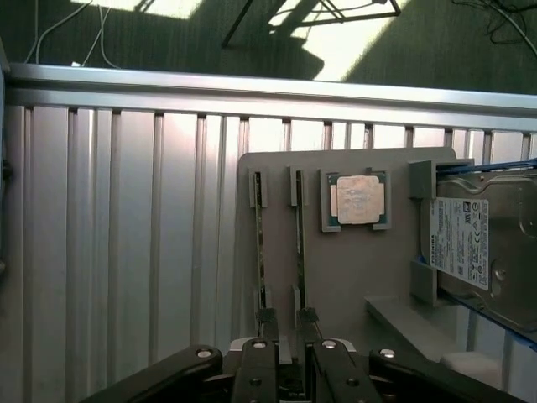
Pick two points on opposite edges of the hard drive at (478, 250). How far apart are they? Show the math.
Physical size ≈ 9.9 cm
Edges: (478, 173), (478, 311)
Apparent size = 311 - 173 = 138 px
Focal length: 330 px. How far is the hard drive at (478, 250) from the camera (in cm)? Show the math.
Depth = focal length × physical size / apparent size = 330 × 9.9 / 138 = 23.7 cm
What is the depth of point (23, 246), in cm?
30.7
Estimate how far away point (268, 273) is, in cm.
31.0
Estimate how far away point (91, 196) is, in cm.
30.9
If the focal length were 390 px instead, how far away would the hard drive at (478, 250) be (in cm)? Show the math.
Depth = focal length × physical size / apparent size = 390 × 9.9 / 138 = 28.0 cm
